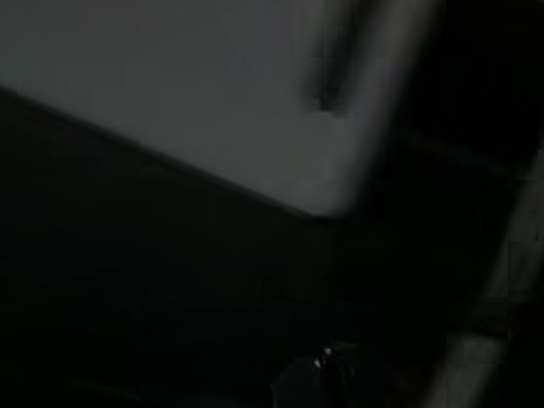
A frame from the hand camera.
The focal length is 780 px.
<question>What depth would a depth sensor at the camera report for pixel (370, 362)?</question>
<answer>9.5 cm</answer>
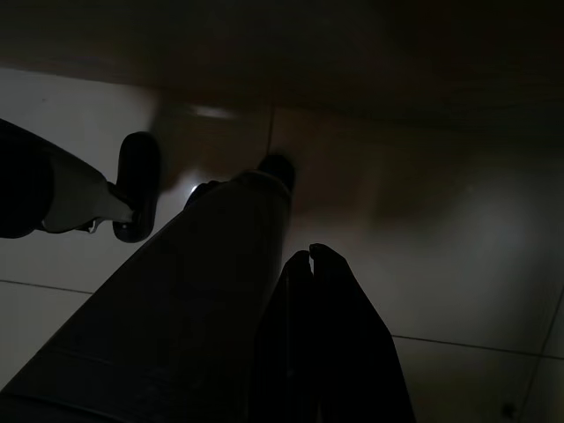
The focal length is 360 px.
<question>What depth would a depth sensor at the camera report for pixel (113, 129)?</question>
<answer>59.7 cm</answer>
